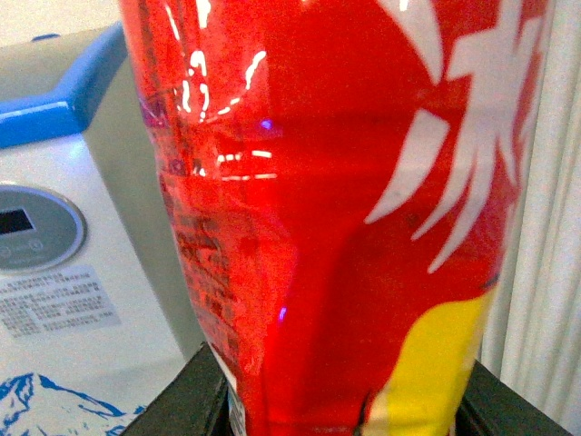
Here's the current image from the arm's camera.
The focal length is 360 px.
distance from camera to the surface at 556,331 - 0.400 m
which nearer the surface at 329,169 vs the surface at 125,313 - the surface at 329,169
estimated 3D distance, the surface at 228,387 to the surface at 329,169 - 0.046 m
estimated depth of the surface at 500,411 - 0.063 m
